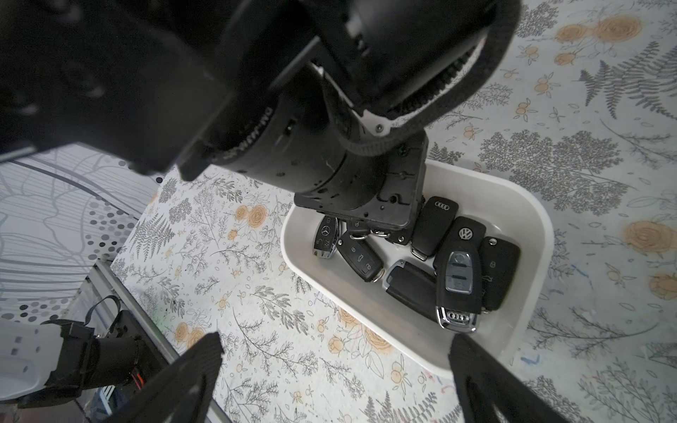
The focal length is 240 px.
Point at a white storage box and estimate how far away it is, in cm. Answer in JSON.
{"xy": [492, 200], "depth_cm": 23.2}
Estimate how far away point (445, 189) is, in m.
0.265
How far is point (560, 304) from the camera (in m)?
0.215
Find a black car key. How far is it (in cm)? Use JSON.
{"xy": [499, 253], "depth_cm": 23.2}
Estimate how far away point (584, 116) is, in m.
0.260
